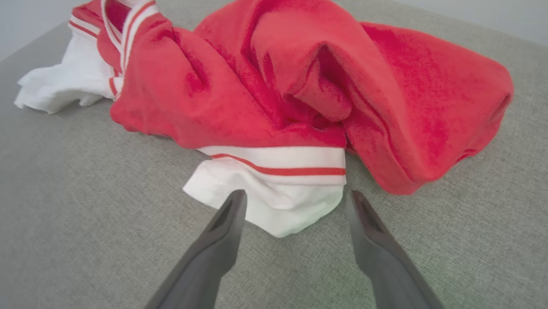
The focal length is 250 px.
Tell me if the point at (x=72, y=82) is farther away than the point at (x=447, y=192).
yes
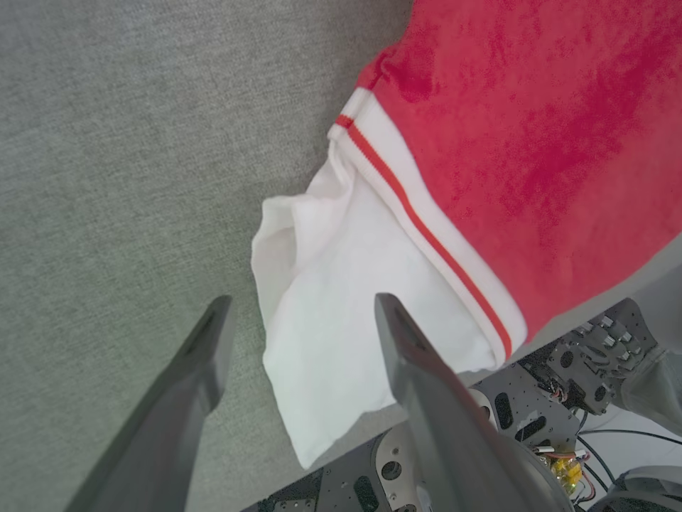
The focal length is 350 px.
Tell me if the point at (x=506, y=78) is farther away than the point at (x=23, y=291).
yes
